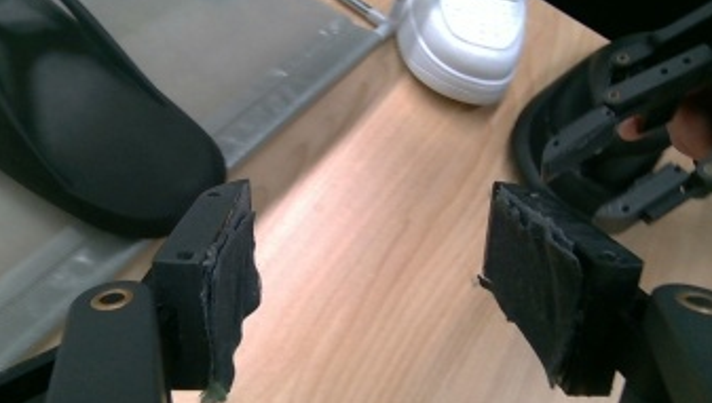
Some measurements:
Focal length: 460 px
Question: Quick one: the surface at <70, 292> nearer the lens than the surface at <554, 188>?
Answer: yes

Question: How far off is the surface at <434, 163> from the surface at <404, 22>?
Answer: Somewhere around 0.131 m.

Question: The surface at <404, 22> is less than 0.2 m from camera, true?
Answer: no

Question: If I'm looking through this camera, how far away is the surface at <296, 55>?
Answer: Maybe 0.377 m.

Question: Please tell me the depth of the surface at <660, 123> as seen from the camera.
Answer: That's 0.255 m.

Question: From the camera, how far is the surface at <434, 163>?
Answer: Estimated at 0.364 m.

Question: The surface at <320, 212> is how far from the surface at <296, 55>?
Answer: About 0.143 m apart.

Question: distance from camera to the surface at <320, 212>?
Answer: Maybe 0.318 m.

